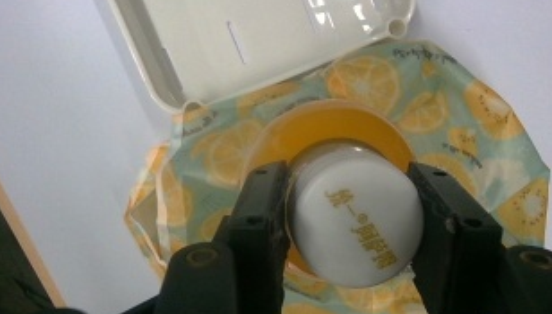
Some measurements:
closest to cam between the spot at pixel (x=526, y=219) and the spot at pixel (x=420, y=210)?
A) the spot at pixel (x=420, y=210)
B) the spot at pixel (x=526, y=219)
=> A
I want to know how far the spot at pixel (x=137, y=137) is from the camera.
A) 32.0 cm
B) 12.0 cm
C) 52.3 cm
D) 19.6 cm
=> A
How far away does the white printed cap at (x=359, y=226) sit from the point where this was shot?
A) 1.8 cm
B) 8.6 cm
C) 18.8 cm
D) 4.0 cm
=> B
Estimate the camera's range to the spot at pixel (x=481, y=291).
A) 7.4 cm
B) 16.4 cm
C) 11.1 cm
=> A
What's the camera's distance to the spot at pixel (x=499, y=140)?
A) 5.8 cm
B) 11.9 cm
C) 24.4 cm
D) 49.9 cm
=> C
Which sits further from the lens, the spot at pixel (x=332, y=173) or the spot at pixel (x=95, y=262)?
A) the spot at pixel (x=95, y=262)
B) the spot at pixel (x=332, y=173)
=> A
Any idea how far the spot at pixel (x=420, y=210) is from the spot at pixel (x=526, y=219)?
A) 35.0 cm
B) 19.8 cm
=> B
